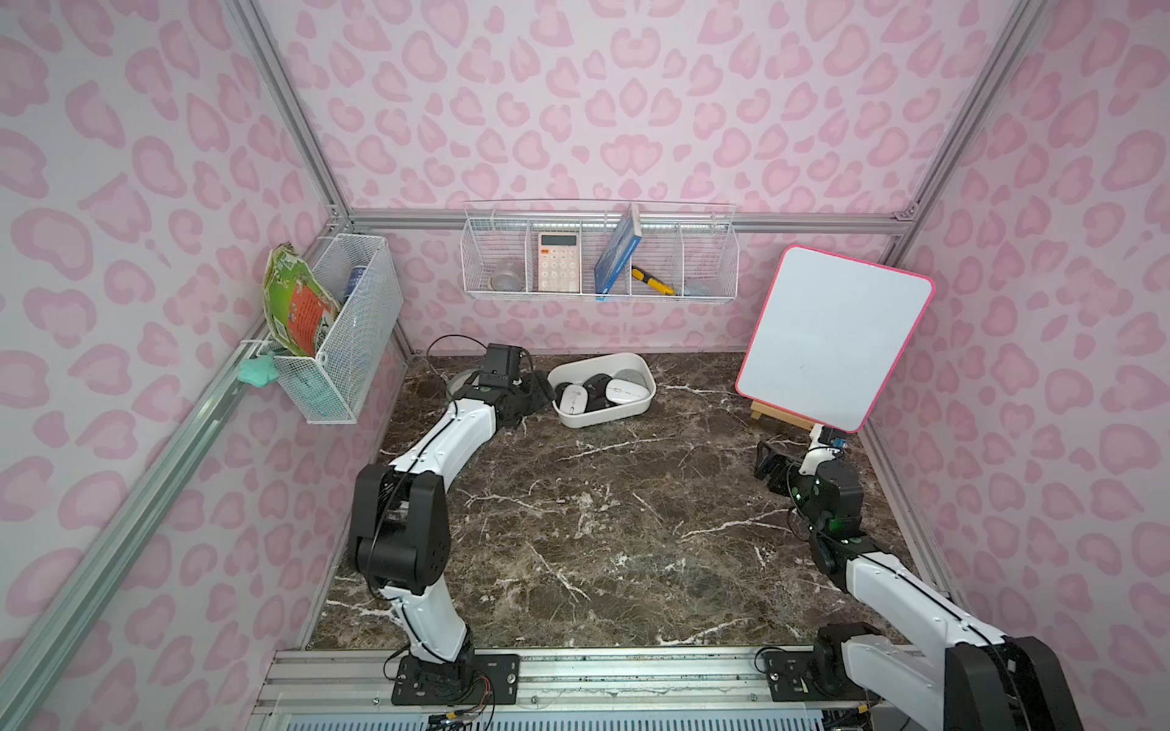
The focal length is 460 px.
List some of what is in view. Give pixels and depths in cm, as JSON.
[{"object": "black mouse", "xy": [595, 385], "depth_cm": 111.4}, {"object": "blue book", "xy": [619, 250], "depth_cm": 90.7}, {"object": "green red snack bag", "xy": [300, 310], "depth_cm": 76.4}, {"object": "clear tape roll", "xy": [503, 280], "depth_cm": 99.6}, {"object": "white mesh side basket", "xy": [334, 385], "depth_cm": 74.4}, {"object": "pink calculator", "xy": [558, 251], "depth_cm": 96.2}]
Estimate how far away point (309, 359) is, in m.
0.70
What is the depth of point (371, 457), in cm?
108.3
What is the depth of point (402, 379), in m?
1.24
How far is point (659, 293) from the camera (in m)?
1.00
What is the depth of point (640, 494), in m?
0.97
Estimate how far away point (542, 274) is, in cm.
97.1
